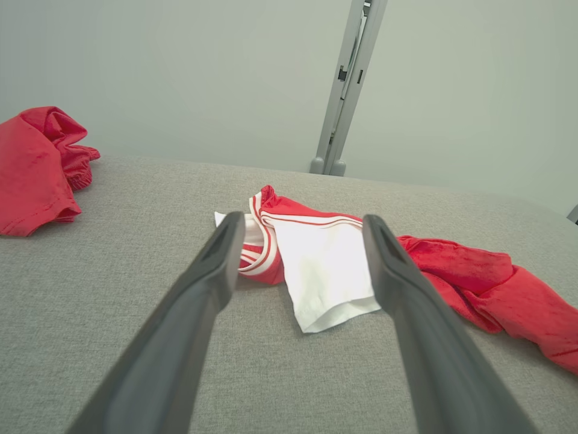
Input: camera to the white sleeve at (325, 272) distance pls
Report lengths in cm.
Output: 27.6 cm
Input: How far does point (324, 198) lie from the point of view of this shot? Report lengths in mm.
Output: 446 mm
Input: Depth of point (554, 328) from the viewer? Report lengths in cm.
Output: 26.1 cm
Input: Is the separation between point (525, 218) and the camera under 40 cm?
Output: No
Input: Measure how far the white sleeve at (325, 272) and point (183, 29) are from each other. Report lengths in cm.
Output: 67.8 cm
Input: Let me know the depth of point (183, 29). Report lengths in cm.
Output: 66.0 cm
